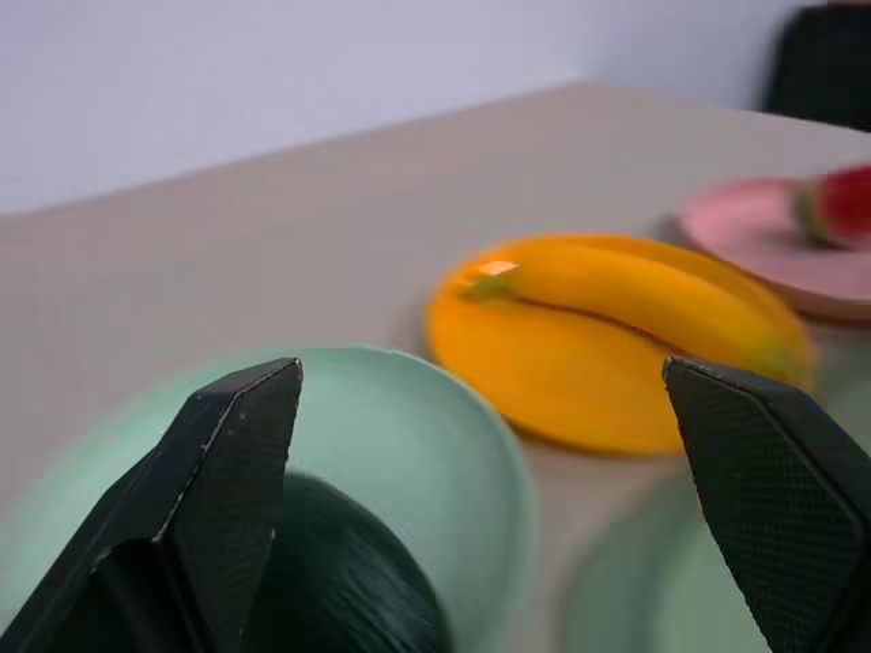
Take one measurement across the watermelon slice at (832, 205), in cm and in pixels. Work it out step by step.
True size ≈ 4.8 cm
Edges: (832, 173), (832, 245)
Size in the image = 245 - 173 = 72 px
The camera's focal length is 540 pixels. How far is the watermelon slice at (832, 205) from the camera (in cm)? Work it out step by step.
Depth = focal length * true size / size in the image = 540 * 4.8 / 72 = 36.0 cm
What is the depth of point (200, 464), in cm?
6.3
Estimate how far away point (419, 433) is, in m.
0.234
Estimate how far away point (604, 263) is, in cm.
31.6
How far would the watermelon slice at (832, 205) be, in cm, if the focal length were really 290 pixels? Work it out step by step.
Depth = focal length * true size / size in the image = 290 * 4.8 / 72 = 19.3 cm
